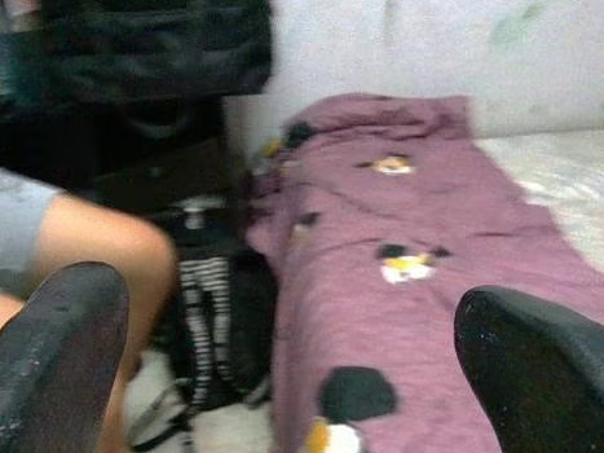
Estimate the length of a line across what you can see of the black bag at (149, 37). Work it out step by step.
Real size ≈ 42.9 cm
Opposite edges: (44, 48), (269, 25)
Apparent size = √((269 - 44)² + (48 - 25)²) = 226 px
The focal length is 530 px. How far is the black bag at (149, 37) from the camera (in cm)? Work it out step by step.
Distance from the camera = focal length × real size / apparent size = 530 × 42.9 / 226 = 100.6 cm
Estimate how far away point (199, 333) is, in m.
1.136
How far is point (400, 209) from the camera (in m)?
1.015
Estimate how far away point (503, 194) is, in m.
1.025
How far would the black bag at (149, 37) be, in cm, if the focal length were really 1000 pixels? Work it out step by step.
Distance from the camera = focal length × real size / apparent size = 1000 × 42.9 / 226 = 189.8 cm
